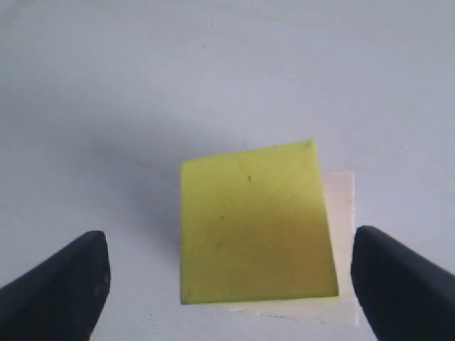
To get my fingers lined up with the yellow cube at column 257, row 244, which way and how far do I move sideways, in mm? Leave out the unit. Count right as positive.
11

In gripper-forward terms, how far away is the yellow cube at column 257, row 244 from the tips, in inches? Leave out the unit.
0.8

